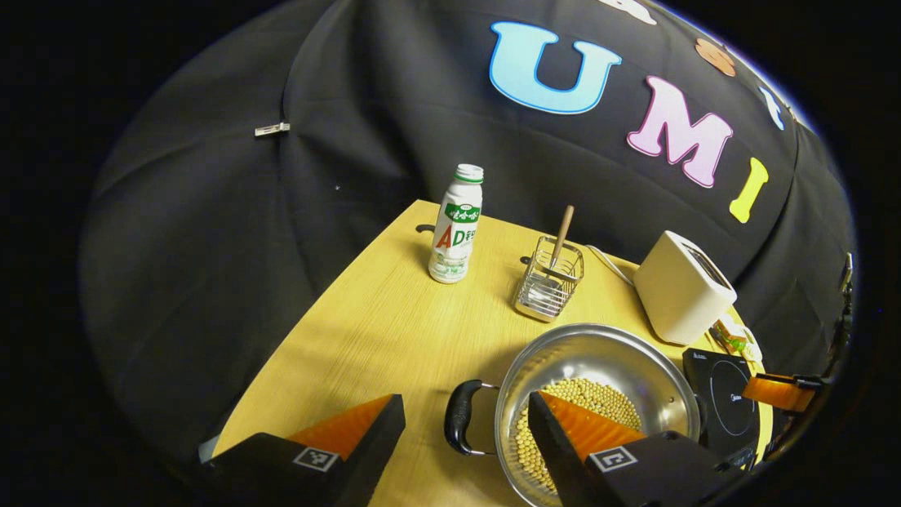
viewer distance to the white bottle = 13.3 in
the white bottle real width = 2.2 in
